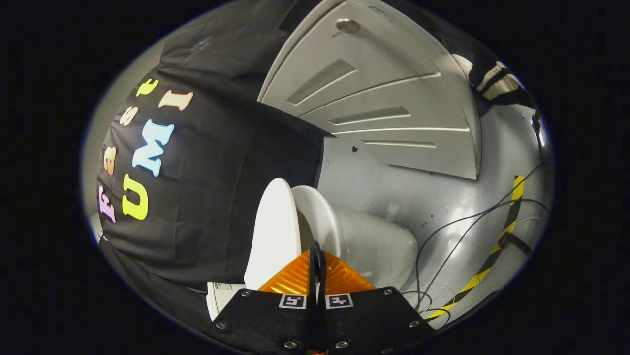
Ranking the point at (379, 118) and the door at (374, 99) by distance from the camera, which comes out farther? point at (379, 118)
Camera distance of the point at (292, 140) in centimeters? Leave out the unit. 100.9
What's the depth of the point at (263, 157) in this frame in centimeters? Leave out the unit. 90.0
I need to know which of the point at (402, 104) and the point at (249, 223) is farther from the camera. point at (249, 223)
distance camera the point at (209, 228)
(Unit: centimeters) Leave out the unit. 73.7
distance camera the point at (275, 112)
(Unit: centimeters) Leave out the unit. 93.0
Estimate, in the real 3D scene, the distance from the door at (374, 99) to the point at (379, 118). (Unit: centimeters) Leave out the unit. 5.3
